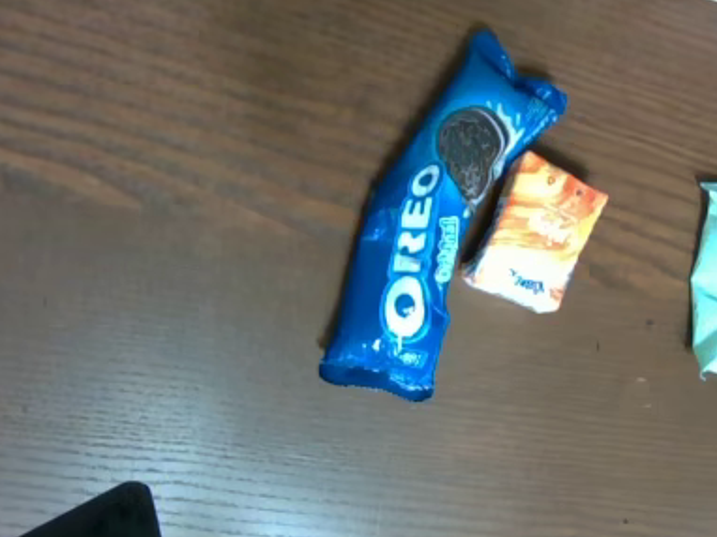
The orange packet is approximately 49 mm in width.
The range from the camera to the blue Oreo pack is 302 mm.
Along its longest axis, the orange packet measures 72 mm.
